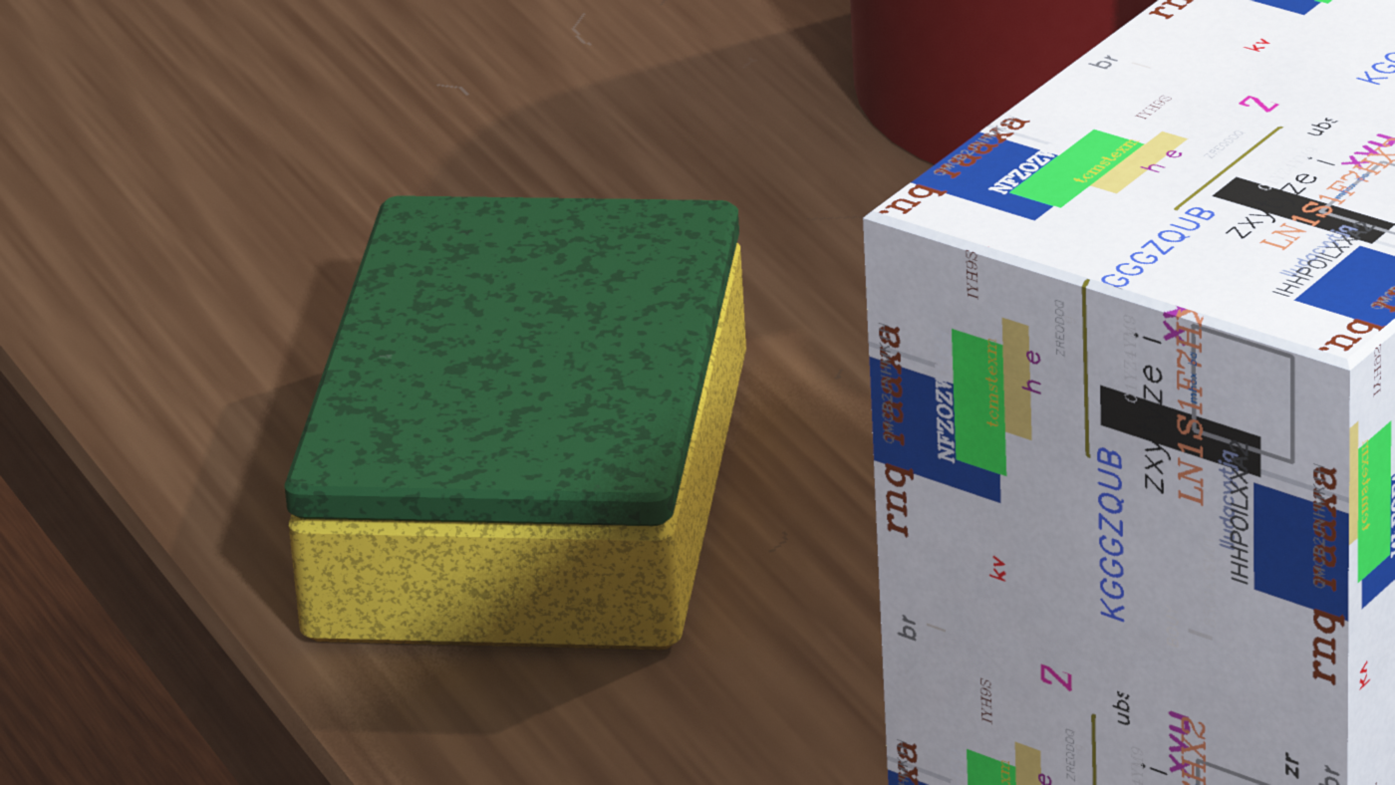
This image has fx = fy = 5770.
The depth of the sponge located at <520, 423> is 0.891 meters.
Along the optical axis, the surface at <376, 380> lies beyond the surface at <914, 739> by 0.214 meters.
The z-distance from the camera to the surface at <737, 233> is 0.946 meters.
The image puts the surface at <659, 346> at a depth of 0.909 meters.
